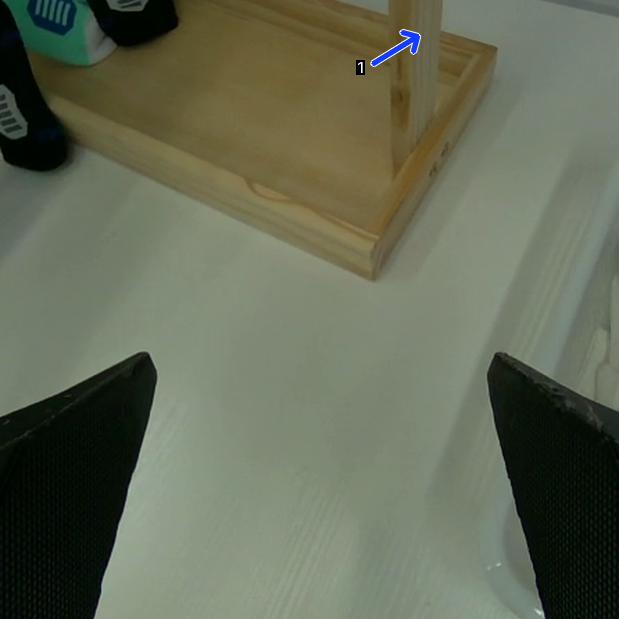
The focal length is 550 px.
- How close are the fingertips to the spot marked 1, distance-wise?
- 274 mm.
